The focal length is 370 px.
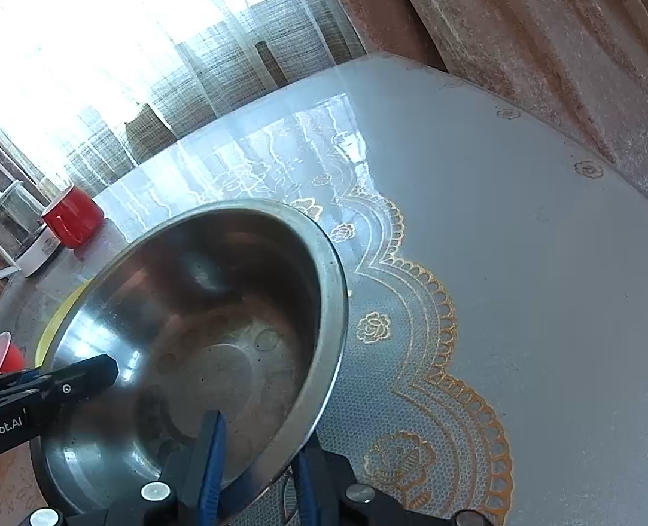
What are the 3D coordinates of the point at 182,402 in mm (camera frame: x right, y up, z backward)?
(-73, -72, -172)

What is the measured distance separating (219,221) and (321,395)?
0.389 ft

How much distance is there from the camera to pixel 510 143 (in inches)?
11.76

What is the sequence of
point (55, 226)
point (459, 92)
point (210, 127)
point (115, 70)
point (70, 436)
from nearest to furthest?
point (70, 436) → point (459, 92) → point (55, 226) → point (210, 127) → point (115, 70)

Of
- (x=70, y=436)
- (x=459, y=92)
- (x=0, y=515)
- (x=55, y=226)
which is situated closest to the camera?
(x=70, y=436)

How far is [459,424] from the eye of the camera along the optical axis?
155 millimetres

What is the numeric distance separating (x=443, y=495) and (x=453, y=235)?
0.165 metres

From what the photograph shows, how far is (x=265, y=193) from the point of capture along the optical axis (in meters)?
0.377

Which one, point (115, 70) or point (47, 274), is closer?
point (47, 274)

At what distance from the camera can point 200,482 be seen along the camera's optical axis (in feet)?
0.237

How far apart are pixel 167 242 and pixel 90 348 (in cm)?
7.8

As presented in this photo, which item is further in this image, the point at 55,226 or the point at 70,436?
the point at 55,226

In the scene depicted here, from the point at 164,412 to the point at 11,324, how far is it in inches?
21.01

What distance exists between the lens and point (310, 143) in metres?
0.432

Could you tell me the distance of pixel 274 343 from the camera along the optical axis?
0.179 m

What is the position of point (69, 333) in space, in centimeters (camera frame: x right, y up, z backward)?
(-14.7, -3.7, -17.4)

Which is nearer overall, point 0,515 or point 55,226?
point 0,515

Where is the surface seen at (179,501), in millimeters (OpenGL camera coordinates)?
(-31, -53, -65)

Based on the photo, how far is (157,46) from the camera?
76.7cm

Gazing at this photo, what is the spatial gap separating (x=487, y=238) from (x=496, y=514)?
0.169m

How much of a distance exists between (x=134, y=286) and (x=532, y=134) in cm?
36.0

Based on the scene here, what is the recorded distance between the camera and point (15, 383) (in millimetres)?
152

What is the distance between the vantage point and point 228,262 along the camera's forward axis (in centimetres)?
19.2
